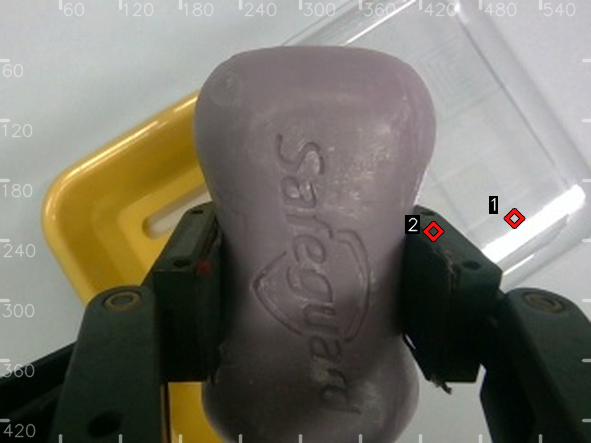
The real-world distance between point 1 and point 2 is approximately 120 millimetres.
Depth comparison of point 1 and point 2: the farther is point 1.
